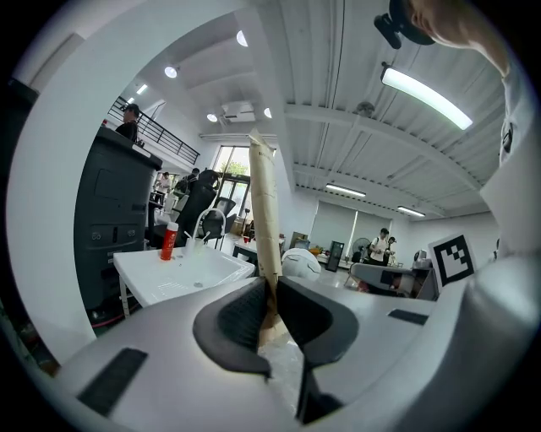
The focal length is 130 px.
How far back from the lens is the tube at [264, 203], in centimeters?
10.7 cm from the camera.
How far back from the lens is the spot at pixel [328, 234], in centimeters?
474.7 cm from the camera.
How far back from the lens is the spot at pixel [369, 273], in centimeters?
16.3 cm from the camera.
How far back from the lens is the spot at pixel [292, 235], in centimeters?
488.0 cm from the camera.
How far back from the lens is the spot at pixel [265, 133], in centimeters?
485.3 cm from the camera.
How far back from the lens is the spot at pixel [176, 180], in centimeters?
482.8 cm from the camera.
